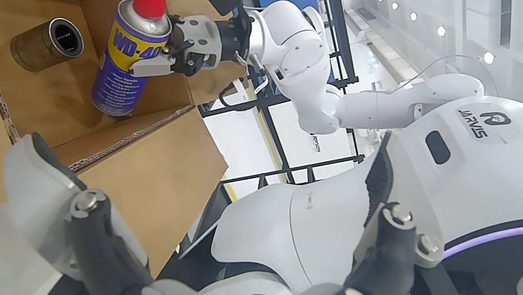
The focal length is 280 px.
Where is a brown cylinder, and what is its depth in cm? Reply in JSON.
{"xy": [46, 42], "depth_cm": 32.2}
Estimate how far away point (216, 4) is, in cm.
29.1
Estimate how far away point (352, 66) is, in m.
1.081
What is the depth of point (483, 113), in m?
0.373
